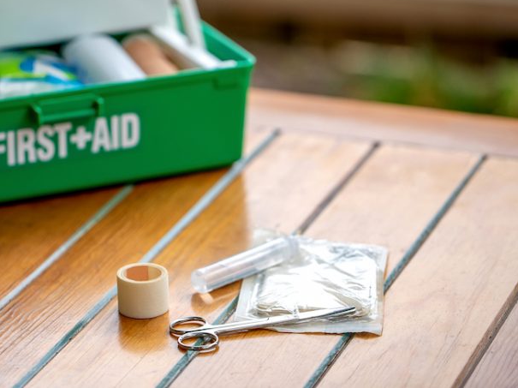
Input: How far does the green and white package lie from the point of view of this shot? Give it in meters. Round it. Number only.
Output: 1.3
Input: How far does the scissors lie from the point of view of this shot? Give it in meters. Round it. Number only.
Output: 1.1
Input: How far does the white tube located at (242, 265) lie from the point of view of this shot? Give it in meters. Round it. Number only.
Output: 1.2
